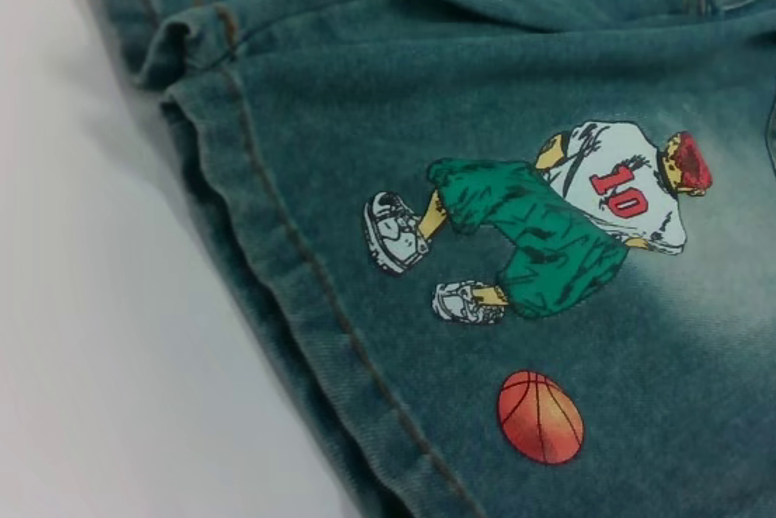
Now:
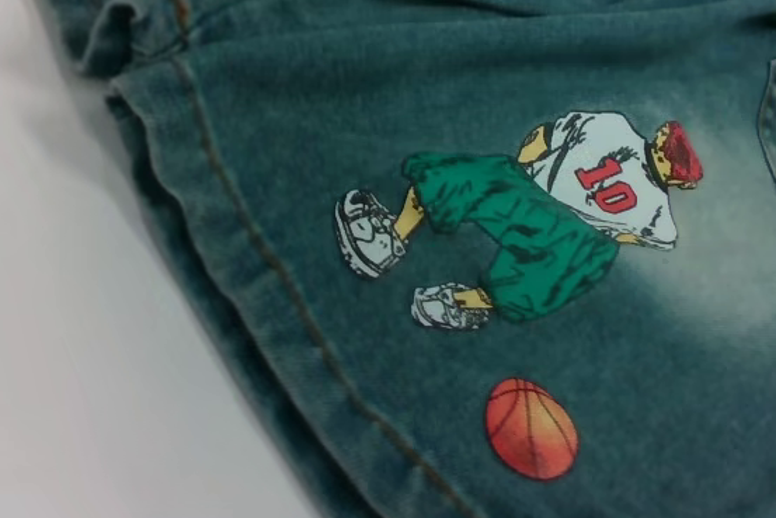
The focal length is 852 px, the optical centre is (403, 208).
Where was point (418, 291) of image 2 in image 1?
[440, 286]
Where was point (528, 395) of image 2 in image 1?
[538, 386]
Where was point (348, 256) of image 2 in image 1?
[375, 252]
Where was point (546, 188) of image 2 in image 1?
[561, 193]
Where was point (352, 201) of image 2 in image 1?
[380, 202]
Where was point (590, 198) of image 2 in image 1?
[603, 203]
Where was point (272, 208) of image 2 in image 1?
[308, 208]
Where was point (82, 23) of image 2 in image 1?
[138, 38]
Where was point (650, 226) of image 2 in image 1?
[660, 231]
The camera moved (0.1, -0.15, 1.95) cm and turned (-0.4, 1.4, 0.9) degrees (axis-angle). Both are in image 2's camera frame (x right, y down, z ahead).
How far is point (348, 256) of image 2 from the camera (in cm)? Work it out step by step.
Same point in image 1: (375, 252)
Lens distortion: small
With the camera's turn undone = (375, 252) rotated by (0.4, -1.4, -0.9) degrees = (355, 247)
Shift in y = 247 − 256 = -9 px, too small to triangulate
Depth by eye ≈ 22.4 cm
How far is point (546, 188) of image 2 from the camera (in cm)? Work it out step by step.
Same point in image 1: (561, 193)
Lens distortion: small
With the camera's turn undone = (561, 193) rotated by (0.4, -1.4, -0.9) degrees = (539, 185)
Shift in x = 539 − 546 = -7 px, too small to triangulate
Depth by eye ≈ 27.7 cm
